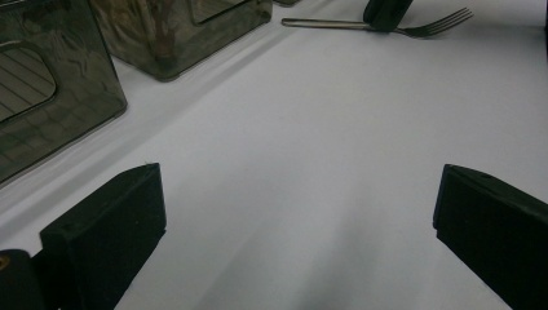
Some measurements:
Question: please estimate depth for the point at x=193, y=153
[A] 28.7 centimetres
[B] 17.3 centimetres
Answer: [B]

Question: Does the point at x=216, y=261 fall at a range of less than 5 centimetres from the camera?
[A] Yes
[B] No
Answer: [B]

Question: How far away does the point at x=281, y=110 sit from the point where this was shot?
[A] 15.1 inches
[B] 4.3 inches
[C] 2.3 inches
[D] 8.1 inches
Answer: [D]

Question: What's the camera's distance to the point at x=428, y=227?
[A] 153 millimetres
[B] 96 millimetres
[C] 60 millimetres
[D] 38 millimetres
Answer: [A]

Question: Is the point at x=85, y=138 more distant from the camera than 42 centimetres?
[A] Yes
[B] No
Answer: [B]

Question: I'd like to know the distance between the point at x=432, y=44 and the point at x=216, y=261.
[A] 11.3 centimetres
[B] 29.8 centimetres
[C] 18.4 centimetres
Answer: [B]

